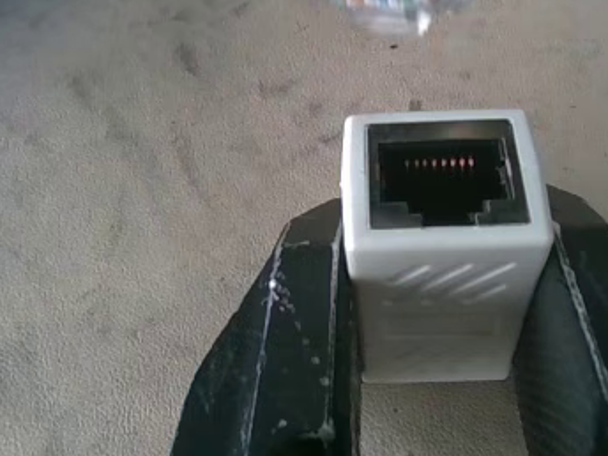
### Actual length of the small white boxy plastic coupler, please. Report lengths in cm. Digits only.
3.4

### Please work out how wide the small white boxy plastic coupler is. Report lengths in cm. Digits only.
2.1

